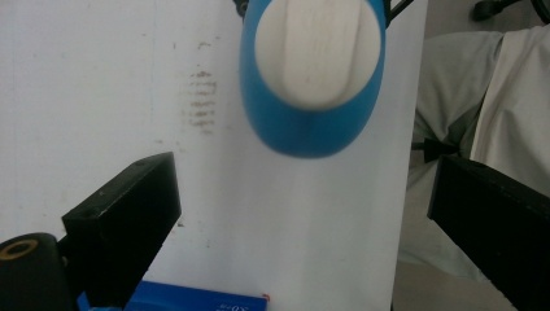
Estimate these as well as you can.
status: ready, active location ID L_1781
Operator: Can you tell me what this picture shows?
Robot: Two black gripper fingers reach over a white, slightly smudged surface with a rounded object near the top, a flat item at the bottom edge, and light-coloured fabric off to the right.
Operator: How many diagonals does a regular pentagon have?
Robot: A regular pentagon has five diagonals.
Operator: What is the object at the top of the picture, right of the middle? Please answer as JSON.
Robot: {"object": "rounded blue item with a white oval top"}
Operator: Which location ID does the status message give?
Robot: The active location ID is L_1781.
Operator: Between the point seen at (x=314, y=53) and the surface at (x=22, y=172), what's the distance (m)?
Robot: It comes to 0.438 metres.
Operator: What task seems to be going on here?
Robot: A gripper seems to be positioned over a table, perhaps to pick something up, though the exact task isn't clear.
